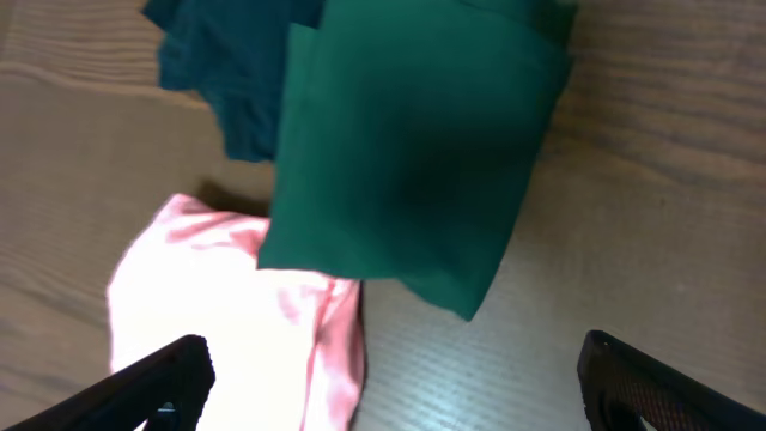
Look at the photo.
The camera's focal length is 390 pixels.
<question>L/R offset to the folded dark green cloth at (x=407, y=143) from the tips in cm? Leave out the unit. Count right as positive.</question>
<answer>1.1</answer>
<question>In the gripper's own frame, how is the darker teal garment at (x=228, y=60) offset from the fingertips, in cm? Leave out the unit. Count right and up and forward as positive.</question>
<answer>(-10.7, 5.2, 21.1)</answer>
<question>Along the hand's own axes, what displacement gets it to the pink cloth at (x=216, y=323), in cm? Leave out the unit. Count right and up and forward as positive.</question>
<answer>(-9.8, -8.3, 10.3)</answer>
